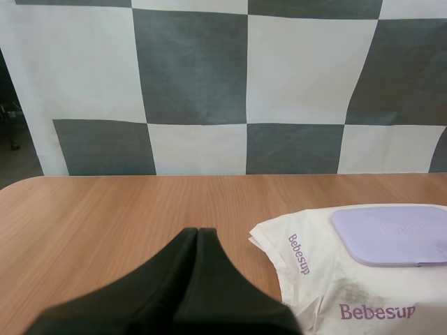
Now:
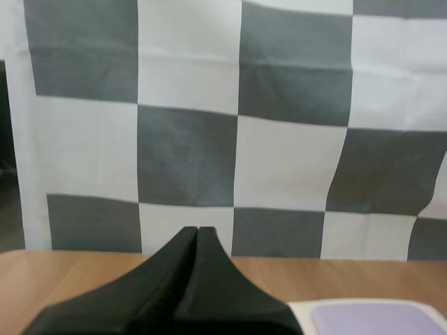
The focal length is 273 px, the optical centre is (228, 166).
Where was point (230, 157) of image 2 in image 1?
[240, 67]
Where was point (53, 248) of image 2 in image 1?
[70, 173]
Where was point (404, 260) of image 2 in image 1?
[425, 173]
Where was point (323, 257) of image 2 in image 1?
[340, 173]
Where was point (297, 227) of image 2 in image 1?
[314, 142]
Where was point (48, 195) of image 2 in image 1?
[54, 120]
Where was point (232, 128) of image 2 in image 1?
[242, 31]
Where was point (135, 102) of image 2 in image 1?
[130, 7]
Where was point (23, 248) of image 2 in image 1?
[41, 174]
